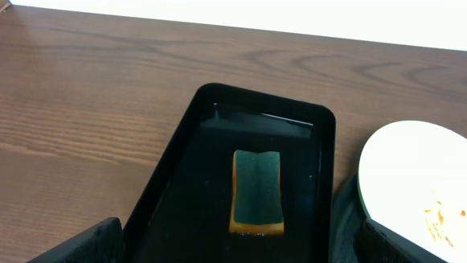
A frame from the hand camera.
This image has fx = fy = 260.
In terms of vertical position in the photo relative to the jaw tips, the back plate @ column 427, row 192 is further up.
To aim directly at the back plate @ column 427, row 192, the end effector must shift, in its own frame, down.
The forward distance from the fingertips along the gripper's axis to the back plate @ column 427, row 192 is 17.3cm.
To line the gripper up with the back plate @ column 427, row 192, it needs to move 21.7cm right.
